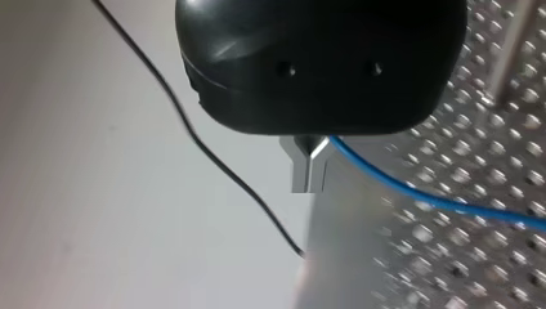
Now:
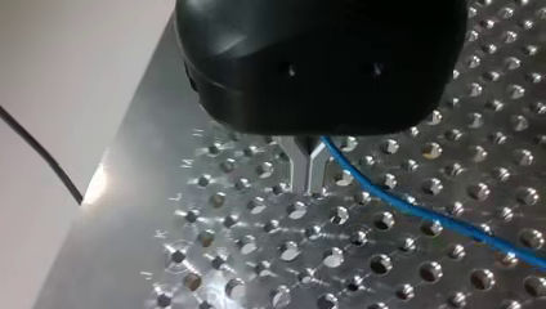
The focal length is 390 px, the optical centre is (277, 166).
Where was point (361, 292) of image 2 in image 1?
out of view
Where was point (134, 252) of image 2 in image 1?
[364, 280]
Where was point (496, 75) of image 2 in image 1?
out of view
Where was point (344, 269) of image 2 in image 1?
out of view
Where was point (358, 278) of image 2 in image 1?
out of view
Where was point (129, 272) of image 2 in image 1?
[365, 296]
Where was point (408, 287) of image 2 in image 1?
out of view
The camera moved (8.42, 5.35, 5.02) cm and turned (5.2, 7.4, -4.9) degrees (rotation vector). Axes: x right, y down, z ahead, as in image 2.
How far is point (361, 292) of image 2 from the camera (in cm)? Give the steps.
Same point in image 1: out of view, so can't triangulate
Estimated depth ≈ 16.4 cm
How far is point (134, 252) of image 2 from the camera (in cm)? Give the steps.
Same point in image 1: (364, 280)
Lens distortion: small
Without the rotation = (364, 280) rotated by (-5.2, -7.4, 4.9) degrees = (303, 322)
Shift in x = 303 − 134 = 169 px
Pixels from centre = 303 − 277 = 26 px
Depth = (focal length × move right − pixels from centre × move ahead) / shift = (390 × 8.42 − 26 × 5.02) / 169 = (3283.8 − 130.52) / 169 = 3153.28 / 169 = 18.7 cm
